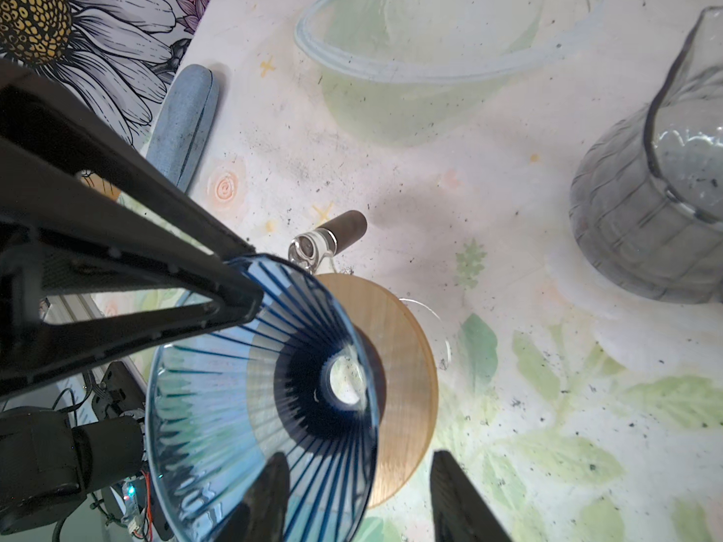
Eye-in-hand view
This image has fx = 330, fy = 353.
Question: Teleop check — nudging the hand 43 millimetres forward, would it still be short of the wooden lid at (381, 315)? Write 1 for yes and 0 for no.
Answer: 1

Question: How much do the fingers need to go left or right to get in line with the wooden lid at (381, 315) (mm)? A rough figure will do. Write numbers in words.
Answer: Eleven millimetres right.

